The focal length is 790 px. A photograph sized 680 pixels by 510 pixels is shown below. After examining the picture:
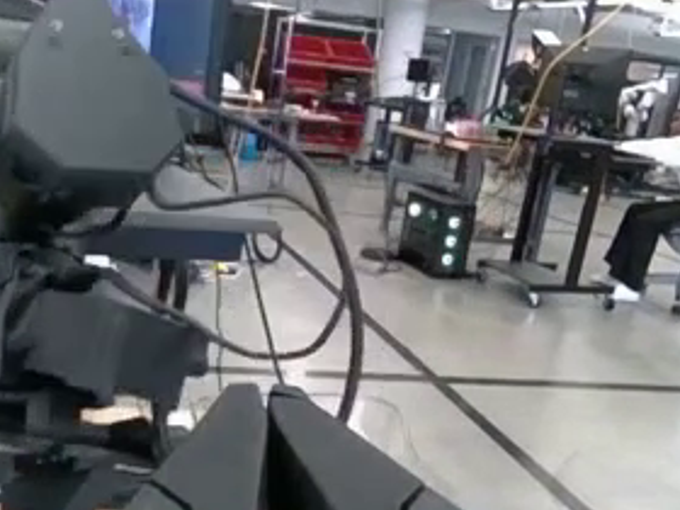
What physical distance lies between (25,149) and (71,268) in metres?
0.07

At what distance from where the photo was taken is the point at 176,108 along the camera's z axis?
285 mm

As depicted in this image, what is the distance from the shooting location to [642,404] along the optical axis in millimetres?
3473

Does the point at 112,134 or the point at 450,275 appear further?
the point at 450,275

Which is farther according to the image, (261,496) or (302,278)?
(302,278)

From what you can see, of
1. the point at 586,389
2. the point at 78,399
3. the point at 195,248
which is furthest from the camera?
the point at 586,389

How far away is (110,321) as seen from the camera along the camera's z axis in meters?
0.27

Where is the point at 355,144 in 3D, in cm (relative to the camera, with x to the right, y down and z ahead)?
(7.9, -73.0, 539.2)

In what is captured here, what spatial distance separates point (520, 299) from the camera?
468.8 cm

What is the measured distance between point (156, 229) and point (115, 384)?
29.90 inches

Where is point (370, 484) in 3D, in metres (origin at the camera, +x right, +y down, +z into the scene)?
(0.003, 0.022, 0.076)

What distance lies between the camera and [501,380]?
3.45 metres

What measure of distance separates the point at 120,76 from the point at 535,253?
5.05m

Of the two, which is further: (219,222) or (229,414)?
(219,222)

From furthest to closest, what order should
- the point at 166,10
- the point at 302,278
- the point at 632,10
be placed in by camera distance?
1. the point at 632,10
2. the point at 302,278
3. the point at 166,10

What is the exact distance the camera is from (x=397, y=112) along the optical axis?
17.687 ft

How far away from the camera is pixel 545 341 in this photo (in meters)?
4.04

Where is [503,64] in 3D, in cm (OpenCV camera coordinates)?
(97.7, -117.4, 519.6)

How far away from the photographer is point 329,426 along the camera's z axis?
0.09m

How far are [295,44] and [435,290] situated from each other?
5.910 feet

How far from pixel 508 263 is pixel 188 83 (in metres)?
4.36

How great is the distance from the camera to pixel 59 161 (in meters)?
0.25

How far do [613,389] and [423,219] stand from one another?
170.0cm
